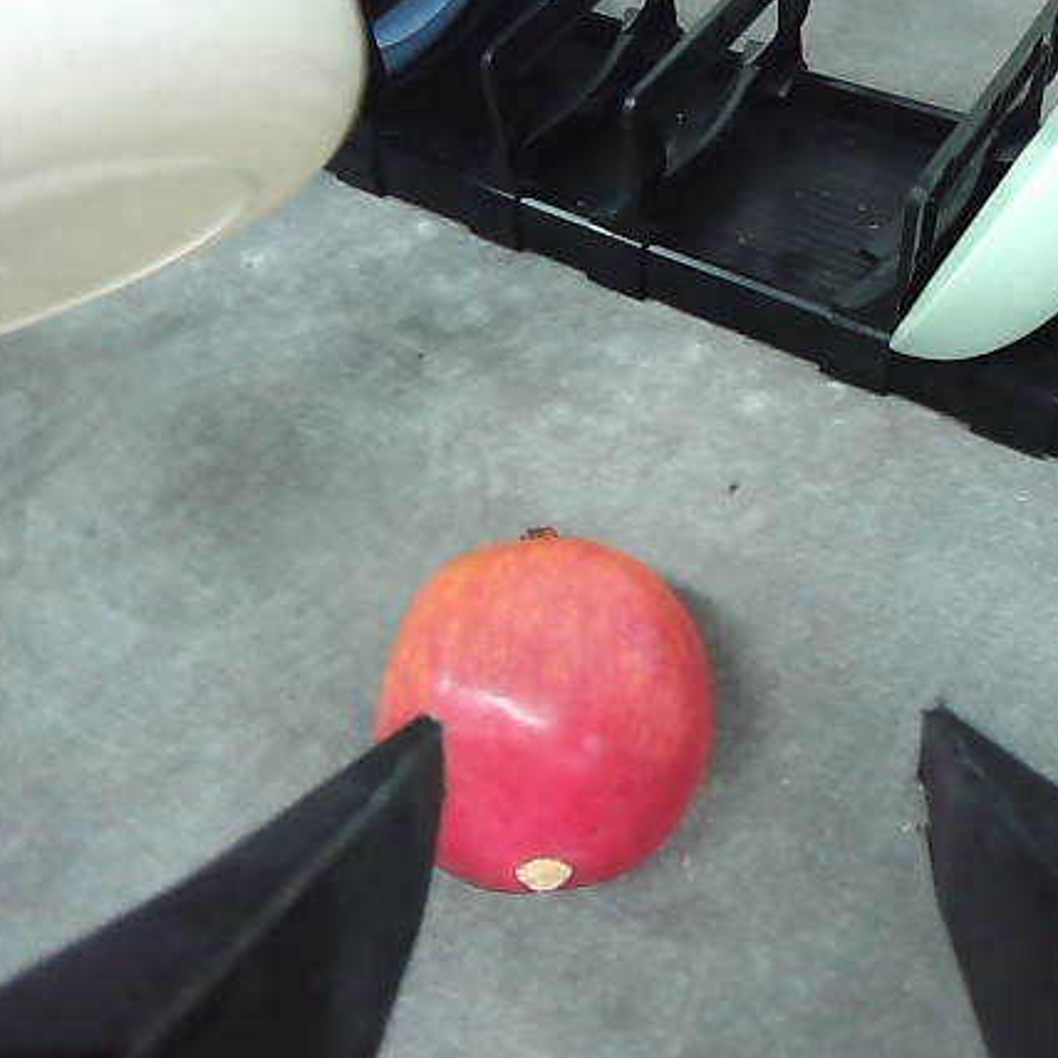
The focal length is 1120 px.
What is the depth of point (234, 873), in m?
0.089
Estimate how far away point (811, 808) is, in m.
0.281
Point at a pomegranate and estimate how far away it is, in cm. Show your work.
Position in the image: (553, 657)
Edges: (472, 550), (628, 868)
Apparent size = √((628 - 472)² + (868 - 550)²) = 354 px
Actual size ≈ 7.9 cm
Distance from the camera = focal length × actual size / apparent size = 1120 × 7.9 / 354 = 25.0 cm
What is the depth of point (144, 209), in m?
0.268
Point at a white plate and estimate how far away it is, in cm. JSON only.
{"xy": [102, 90], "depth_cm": 22.8}
